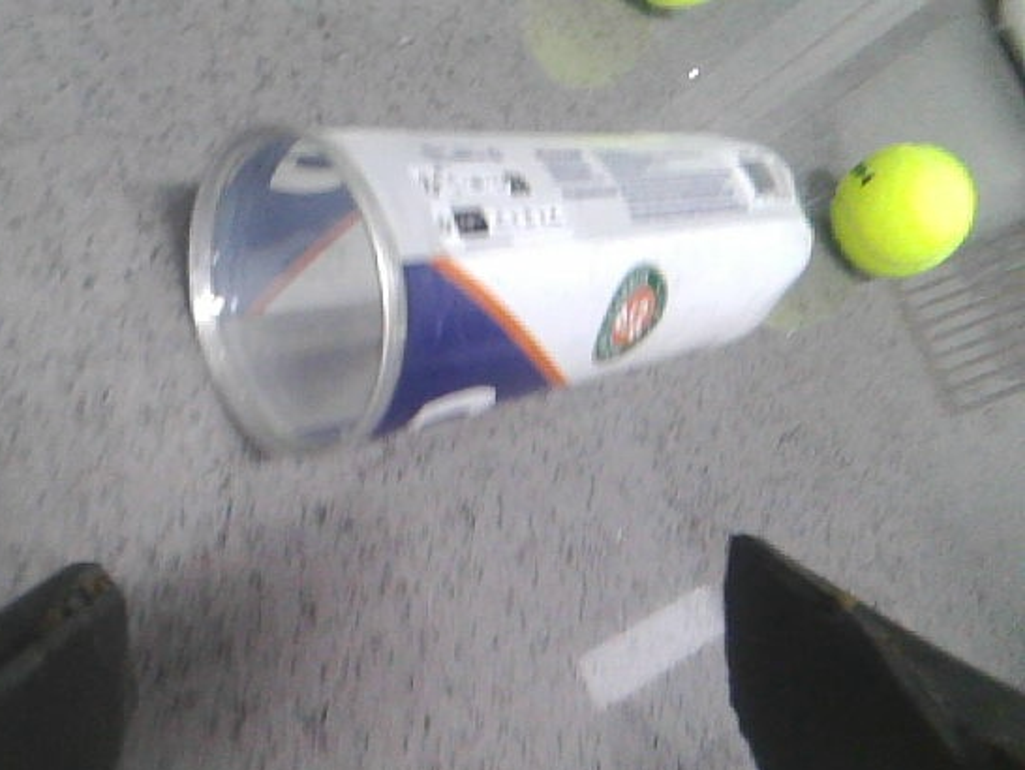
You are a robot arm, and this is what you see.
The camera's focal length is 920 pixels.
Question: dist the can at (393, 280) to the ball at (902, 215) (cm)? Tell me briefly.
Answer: The direct distance between the can at (393, 280) and the ball at (902, 215) works out to 36.6cm.

